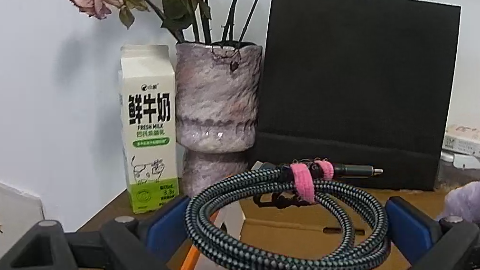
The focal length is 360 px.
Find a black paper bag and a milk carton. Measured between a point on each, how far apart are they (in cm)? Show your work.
Black paper bag: pixel (356, 83), depth: about 45.0 cm
Milk carton: pixel (148, 81), depth: about 43.4 cm
Gap across the image: about 27.0 cm
Depth gap = 45.0 - 43.4 = 1.6 cm
Straight-line distance = sqrt(gap across the image^2 + depth gap^2) = sqrt(27.0^2 + 1.6^2) = 27.0 cm
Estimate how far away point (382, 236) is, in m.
0.13
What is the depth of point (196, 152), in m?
0.50
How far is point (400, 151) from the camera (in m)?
0.46
